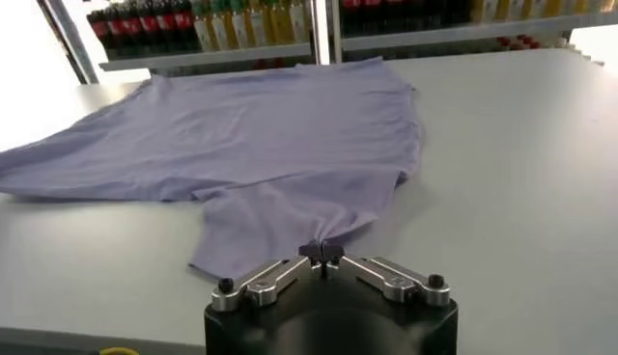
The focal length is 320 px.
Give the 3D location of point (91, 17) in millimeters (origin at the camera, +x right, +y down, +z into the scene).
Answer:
(-829, -613, 1189)

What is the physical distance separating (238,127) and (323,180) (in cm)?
19.1

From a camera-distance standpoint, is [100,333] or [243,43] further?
[243,43]

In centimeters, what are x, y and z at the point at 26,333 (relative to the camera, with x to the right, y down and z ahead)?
(-21.8, 11.6, 24.3)

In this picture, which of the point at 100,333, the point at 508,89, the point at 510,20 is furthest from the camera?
the point at 510,20

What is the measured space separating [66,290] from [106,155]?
0.768 feet

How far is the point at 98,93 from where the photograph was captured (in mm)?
699

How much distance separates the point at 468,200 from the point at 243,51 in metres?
1.066

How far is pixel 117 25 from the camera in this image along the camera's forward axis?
118.9cm

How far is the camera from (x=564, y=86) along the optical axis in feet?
1.512

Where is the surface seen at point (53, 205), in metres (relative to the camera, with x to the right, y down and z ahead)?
(-0.303, 0.029, 0.371)

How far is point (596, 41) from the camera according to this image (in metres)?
1.180

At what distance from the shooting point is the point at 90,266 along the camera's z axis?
11.32 inches

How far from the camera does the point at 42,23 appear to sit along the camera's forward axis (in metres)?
1.886

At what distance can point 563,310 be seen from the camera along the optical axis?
20.8 centimetres

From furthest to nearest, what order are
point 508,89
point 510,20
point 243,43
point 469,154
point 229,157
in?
point 243,43 > point 510,20 > point 508,89 > point 229,157 > point 469,154

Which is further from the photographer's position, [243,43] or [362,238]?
[243,43]

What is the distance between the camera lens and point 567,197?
0.944 feet

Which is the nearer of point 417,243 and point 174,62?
point 417,243

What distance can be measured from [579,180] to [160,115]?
0.583 m

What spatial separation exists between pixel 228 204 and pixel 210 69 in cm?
128.9

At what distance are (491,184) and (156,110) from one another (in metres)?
0.536

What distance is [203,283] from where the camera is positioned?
0.259 metres
